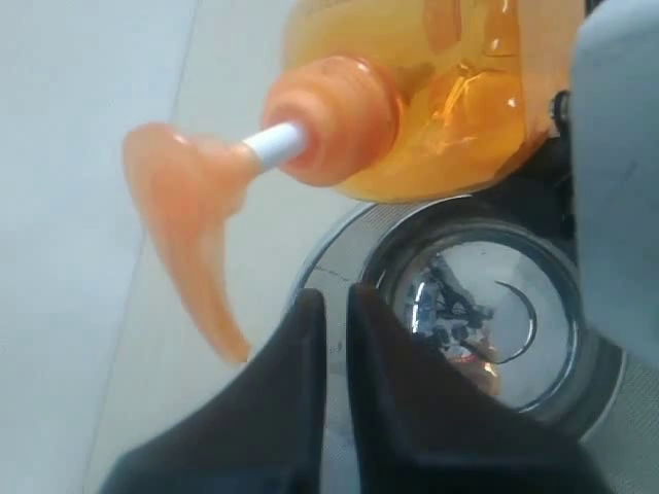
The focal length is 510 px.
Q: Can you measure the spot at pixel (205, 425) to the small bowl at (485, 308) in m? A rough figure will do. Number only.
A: 0.25
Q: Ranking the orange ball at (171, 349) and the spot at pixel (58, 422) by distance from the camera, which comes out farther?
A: not in frame
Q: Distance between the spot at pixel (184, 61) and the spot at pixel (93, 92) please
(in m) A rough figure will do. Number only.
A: 0.11
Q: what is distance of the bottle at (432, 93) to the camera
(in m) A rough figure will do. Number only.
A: 0.15
